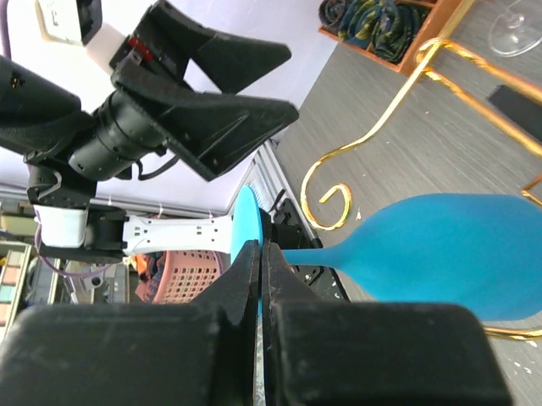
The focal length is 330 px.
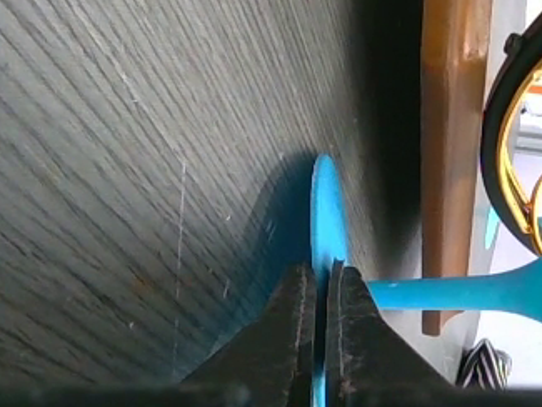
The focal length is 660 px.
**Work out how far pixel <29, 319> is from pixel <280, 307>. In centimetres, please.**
4.1

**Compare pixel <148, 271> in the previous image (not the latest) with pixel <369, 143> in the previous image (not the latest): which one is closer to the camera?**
pixel <369, 143> in the previous image (not the latest)

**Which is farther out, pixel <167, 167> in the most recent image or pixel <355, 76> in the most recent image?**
pixel <355, 76> in the most recent image

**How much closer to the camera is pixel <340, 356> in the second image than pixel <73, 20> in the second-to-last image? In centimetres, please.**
12.1

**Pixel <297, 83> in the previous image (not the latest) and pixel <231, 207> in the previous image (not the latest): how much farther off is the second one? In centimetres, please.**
24.0

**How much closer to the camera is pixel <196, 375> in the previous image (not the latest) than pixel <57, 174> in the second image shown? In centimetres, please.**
5.9

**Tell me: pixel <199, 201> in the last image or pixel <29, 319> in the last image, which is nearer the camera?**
pixel <29, 319> in the last image

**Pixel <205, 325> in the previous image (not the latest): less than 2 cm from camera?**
no

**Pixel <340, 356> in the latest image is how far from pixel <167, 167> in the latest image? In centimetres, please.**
4.6

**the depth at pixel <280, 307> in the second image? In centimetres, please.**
11.4

